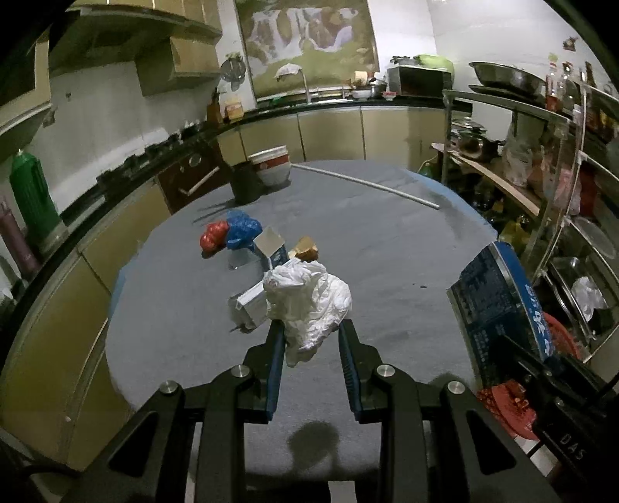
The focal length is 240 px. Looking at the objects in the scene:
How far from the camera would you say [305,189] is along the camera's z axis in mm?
615

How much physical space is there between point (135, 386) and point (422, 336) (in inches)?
15.59

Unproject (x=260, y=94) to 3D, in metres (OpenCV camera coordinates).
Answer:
(-0.419, -1.497, 1.665)

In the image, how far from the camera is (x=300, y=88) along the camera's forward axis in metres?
1.600

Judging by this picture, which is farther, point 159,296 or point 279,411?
point 159,296

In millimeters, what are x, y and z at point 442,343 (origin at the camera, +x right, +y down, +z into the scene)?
(158, 93, 237)

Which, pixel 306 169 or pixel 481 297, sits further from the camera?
pixel 306 169

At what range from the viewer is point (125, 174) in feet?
2.381

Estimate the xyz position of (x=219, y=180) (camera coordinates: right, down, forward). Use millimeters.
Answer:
(-479, -454, 1153)

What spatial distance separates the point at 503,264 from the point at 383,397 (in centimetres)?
11.6

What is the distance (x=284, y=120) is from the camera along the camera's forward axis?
4.490 feet

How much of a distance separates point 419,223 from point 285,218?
27.9 centimetres

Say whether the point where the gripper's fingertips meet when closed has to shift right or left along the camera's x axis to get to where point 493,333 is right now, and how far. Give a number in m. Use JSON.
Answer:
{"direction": "right", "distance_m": 0.116}

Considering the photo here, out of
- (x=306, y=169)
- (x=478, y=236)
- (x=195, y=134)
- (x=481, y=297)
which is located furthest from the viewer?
(x=195, y=134)

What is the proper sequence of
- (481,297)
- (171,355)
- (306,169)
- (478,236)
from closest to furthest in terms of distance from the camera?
(481,297) → (171,355) → (478,236) → (306,169)

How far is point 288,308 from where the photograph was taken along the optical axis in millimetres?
115

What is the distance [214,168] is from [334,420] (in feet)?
4.052

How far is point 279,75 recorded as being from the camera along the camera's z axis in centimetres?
138.3

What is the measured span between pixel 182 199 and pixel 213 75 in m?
1.443

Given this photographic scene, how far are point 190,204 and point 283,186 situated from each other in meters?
0.326

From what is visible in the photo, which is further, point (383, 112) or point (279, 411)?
point (383, 112)

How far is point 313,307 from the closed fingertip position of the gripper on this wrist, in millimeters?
21

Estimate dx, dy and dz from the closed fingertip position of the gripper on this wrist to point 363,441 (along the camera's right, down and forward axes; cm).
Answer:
(5.3, 13.4, 4.7)

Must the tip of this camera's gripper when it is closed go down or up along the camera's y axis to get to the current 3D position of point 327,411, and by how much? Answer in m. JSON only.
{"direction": "down", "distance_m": 0.114}

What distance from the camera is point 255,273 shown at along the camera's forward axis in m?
0.387

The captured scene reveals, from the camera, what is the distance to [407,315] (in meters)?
0.279

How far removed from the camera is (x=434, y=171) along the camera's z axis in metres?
1.379
